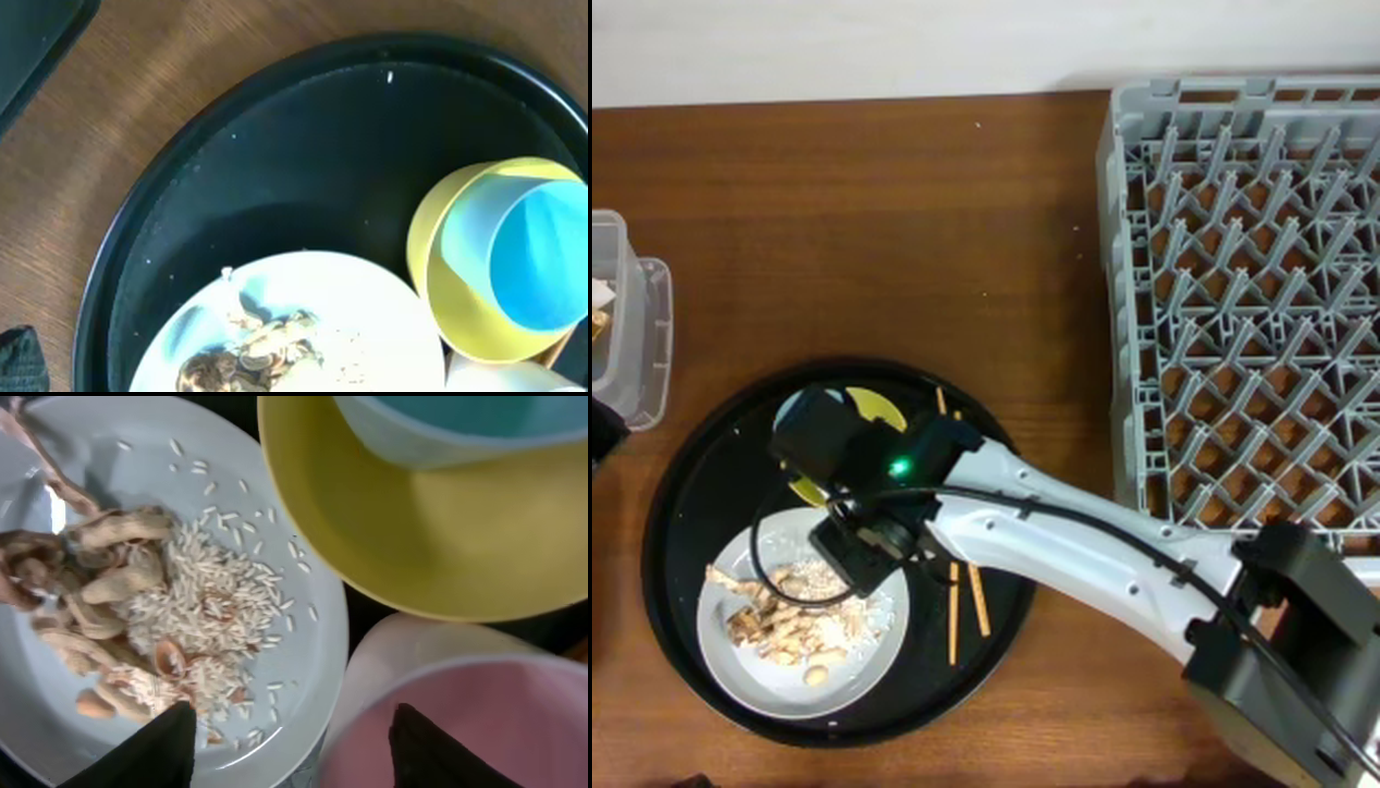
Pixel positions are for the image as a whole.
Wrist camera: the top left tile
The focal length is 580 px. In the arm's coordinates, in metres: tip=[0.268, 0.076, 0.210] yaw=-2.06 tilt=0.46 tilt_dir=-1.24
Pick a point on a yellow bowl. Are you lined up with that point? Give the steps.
Yellow bowl: at (449, 275)
Where the gripper would land: (194, 166)
Offset right in the image ~ 0.135 m
Offset up in the image ~ -0.063 m
Image right, in the arm's axes = (cos(yaw), sin(yaw)) = (cos(-2.06), sin(-2.06)) = (-0.470, -0.883)
Image up, in the arm's axes = (-sin(yaw), cos(yaw)) = (0.883, -0.470)
Move = offset right * image right + offset up * image up = 0.135 * (-0.470, -0.883) + (-0.063) * (0.883, -0.470) = (-0.119, -0.090) m
Goal = tip + move = (0.268, 0.076) + (-0.119, -0.090) = (0.149, -0.014) m
Distance to move = sqrt((-0.119)**2 + (-0.090)**2) = 0.149 m
Lined up (within 0.02 m)? 0.149 >= 0.02, so no
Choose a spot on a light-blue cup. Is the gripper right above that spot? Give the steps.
Light-blue cup: at (551, 254)
Where the gripper would land: (194, 166)
Offset right in the image ~ 0.187 m
Offset up in the image ~ -0.049 m
Image right, in the arm's axes = (cos(yaw), sin(yaw)) = (cos(-2.06), sin(-2.06)) = (-0.470, -0.883)
Image up, in the arm's axes = (-sin(yaw), cos(yaw)) = (0.883, -0.470)
Move = offset right * image right + offset up * image up = 0.187 * (-0.470, -0.883) + (-0.049) * (0.883, -0.470) = (-0.131, -0.142) m
Goal = tip + move = (0.268, 0.076) + (-0.131, -0.142) = (0.137, -0.066) m
Distance to move = sqrt((-0.131)**2 + (-0.142)**2) = 0.193 m
Lined up (within 0.02 m)? 0.193 >= 0.02, so no
